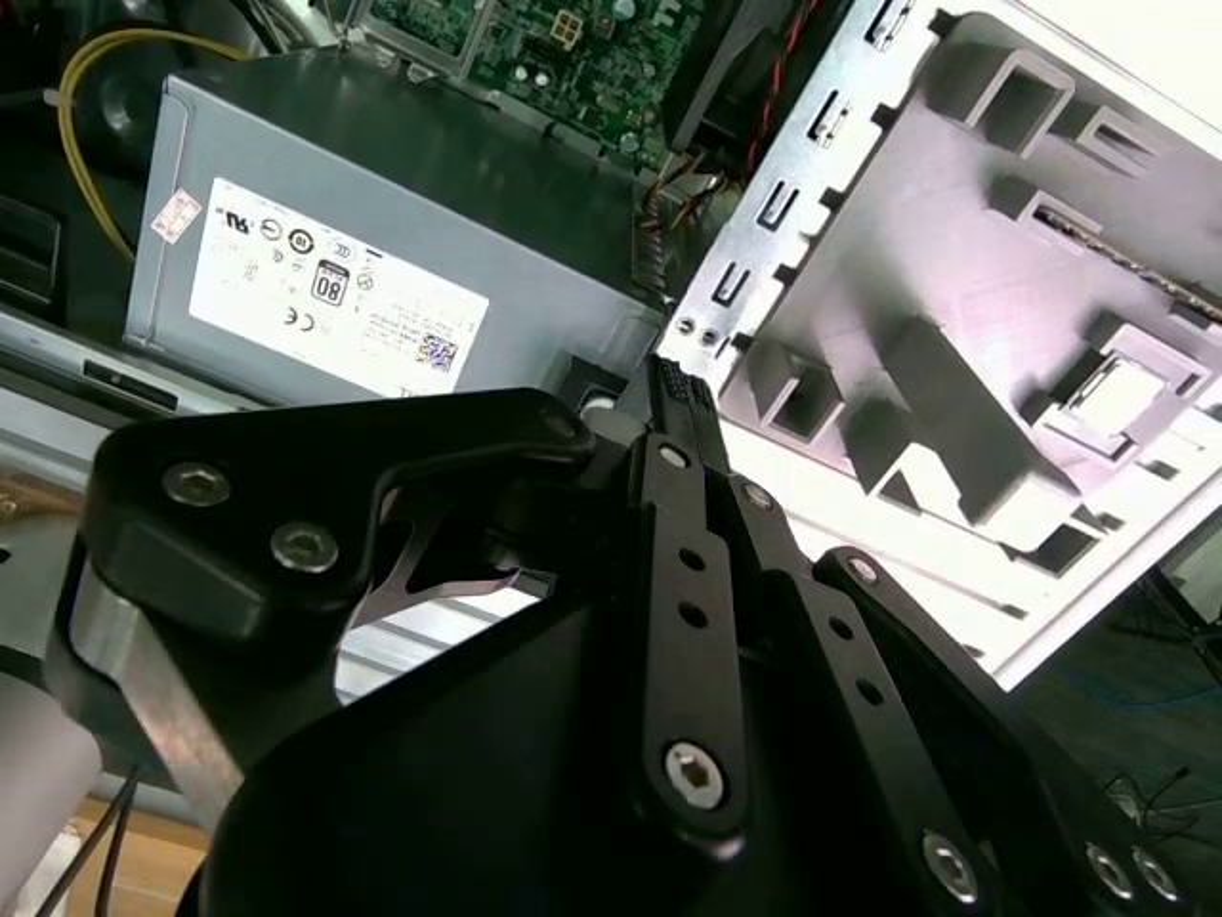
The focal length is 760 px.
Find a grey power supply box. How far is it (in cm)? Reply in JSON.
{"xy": [358, 234], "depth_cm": 20.2}
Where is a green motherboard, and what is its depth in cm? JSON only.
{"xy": [592, 65], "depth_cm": 30.3}
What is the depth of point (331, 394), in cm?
22.7
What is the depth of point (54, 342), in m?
0.211
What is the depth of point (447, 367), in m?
0.221
